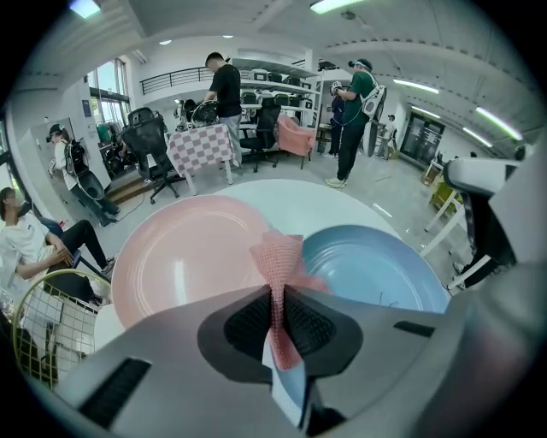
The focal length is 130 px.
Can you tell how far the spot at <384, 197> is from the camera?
1.60 m
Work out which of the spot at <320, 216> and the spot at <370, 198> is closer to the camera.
the spot at <320, 216>
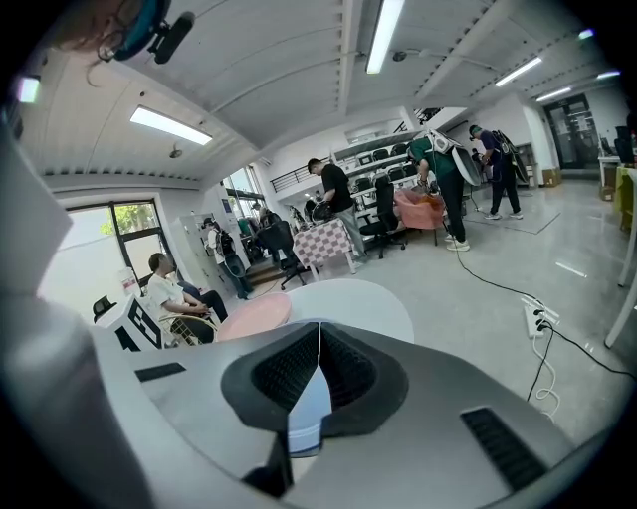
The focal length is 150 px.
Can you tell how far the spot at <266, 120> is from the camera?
2.09 m
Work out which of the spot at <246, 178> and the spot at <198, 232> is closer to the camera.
the spot at <198, 232>
